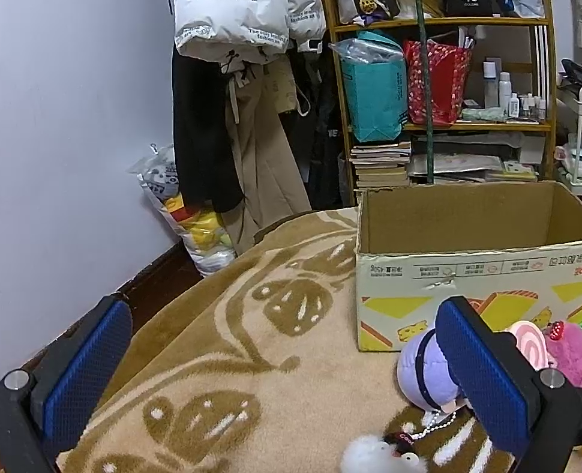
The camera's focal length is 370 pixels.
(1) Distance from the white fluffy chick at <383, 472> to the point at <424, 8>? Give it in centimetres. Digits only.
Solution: 113.4
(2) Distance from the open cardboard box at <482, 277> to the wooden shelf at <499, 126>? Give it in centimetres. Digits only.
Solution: 90.0
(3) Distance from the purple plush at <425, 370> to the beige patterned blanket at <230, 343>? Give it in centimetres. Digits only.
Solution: 21.7
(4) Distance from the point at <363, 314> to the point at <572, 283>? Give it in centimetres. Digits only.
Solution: 19.7
